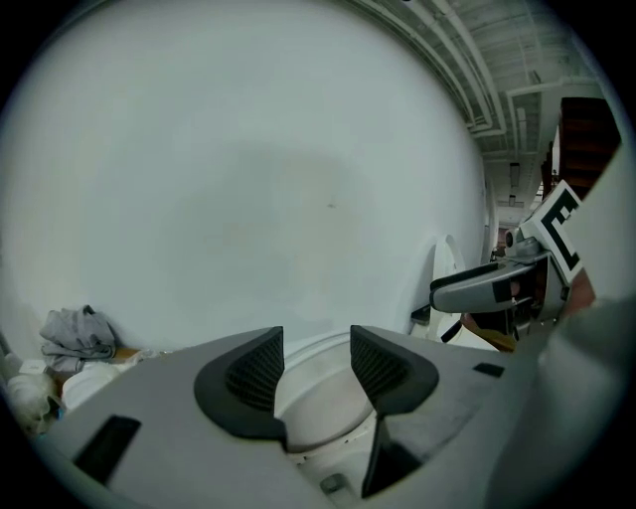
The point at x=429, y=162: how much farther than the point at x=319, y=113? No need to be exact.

about 286 millimetres

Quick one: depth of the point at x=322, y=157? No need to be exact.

about 386 millimetres

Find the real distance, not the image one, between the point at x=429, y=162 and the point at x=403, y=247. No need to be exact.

about 540 millimetres

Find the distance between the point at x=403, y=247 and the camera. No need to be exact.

about 603 millimetres

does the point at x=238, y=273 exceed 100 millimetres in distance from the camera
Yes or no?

yes

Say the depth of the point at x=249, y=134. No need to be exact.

about 296 millimetres

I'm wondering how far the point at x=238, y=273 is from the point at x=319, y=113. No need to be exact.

about 513 millimetres

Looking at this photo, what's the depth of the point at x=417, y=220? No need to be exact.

about 630 millimetres

